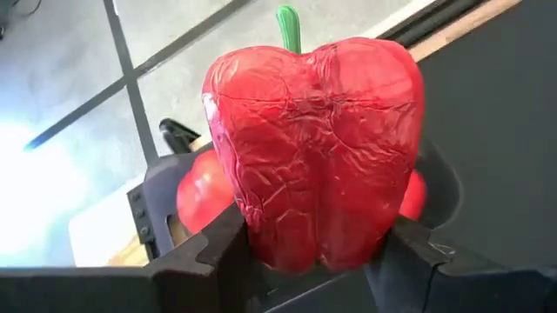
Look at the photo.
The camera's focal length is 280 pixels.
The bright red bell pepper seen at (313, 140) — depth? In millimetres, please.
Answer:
70
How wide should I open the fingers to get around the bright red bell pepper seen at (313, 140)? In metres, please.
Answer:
0.051
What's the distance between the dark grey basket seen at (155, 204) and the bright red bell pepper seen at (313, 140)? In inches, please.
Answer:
8.5
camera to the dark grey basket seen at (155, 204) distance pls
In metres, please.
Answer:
0.245
